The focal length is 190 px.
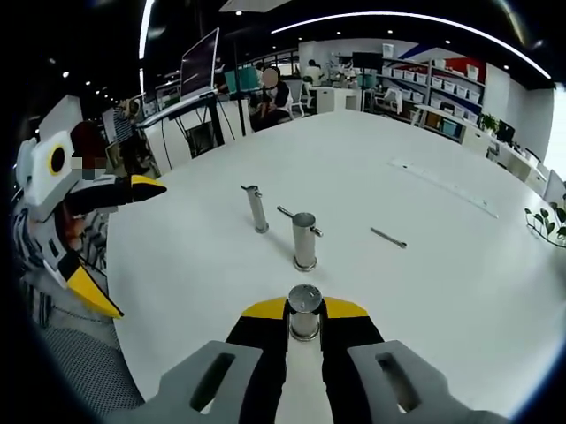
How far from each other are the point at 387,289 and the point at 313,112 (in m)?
3.762

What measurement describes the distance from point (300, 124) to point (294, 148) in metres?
0.270

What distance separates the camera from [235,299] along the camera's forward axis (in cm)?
16.7

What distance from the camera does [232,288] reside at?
177mm

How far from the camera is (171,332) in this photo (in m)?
0.132

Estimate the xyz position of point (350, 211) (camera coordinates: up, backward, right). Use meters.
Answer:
(0.007, -0.258, 0.079)

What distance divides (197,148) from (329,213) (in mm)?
2411

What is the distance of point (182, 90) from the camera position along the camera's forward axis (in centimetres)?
57.6

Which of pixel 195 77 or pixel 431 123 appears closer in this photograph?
pixel 195 77

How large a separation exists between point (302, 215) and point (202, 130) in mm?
2466

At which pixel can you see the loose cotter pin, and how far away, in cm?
(388,237), 21.3 cm

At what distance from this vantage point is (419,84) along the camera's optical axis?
2943 millimetres

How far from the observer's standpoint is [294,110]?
7.396ft

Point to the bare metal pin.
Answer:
(302, 299)

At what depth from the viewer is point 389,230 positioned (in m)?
0.224

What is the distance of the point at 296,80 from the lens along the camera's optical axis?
2138 mm

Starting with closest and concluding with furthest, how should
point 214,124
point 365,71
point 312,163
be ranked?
1. point 312,163
2. point 214,124
3. point 365,71

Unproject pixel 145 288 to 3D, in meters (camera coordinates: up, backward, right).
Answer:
(-0.092, -0.168, -0.189)
